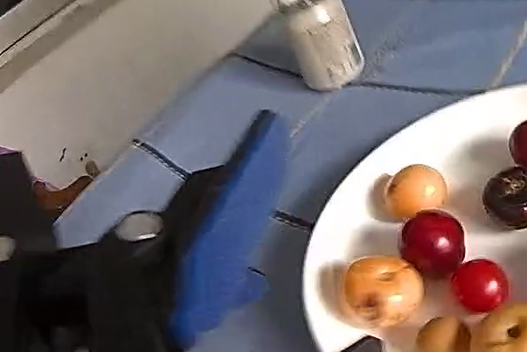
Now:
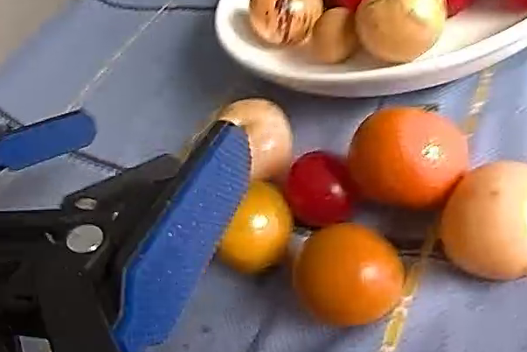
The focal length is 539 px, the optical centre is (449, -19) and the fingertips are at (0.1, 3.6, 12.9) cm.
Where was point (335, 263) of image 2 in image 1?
out of view
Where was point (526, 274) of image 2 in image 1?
out of view
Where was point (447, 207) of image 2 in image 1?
out of view
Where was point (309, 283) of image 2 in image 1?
out of view
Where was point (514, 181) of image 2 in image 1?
out of view
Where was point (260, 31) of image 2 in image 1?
[356, 322]
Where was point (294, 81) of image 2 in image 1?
out of view
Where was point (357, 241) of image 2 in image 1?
out of view
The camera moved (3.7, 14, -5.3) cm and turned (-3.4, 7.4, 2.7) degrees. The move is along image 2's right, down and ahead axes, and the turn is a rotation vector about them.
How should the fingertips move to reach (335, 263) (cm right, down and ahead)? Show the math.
In image 1: out of view, so can't triangulate
Depth ≈ 15.8 cm
Right of the camera ≈ -3.8 cm
Down from the camera ≈ 9.3 cm
From the fingertips = (right, down, depth) - fingertips = (-3.8, 9.3, 15.8) - (0.1, 3.6, 12.9) = (-3.9, 5.7, 2.9) cm
Between the fingers? no
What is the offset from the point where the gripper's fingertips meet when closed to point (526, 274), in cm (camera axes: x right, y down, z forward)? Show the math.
In image 1: out of view, so can't triangulate
Depth ≈ 16.2 cm
Right of the camera ≈ 2.6 cm
Down from the camera ≈ 9.9 cm
From the fingertips = (right, down, depth) - fingertips = (2.6, 9.9, 16.2) - (0.1, 3.6, 12.9) = (2.5, 6.3, 3.3) cm
Between the fingers? no
